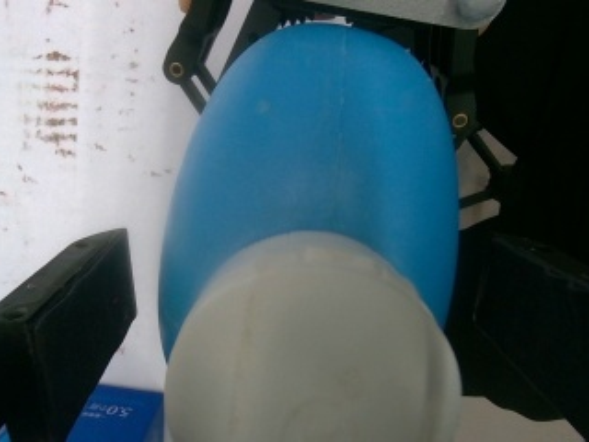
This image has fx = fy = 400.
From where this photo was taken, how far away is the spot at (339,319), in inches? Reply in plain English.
The spot at (339,319) is at a depth of 2.7 in.
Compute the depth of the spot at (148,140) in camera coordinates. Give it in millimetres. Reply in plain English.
Seen from the camera, the spot at (148,140) lies at a depth of 288 mm.
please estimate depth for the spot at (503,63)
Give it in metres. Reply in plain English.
In camera coordinates, the spot at (503,63) has a depth of 0.435 m.
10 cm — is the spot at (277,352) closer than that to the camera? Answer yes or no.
Yes.
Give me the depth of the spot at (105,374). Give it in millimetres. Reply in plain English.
The spot at (105,374) sits 322 mm from the camera.
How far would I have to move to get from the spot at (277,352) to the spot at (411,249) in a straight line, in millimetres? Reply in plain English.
The 3D distance between the spot at (277,352) and the spot at (411,249) comes to 44 mm.
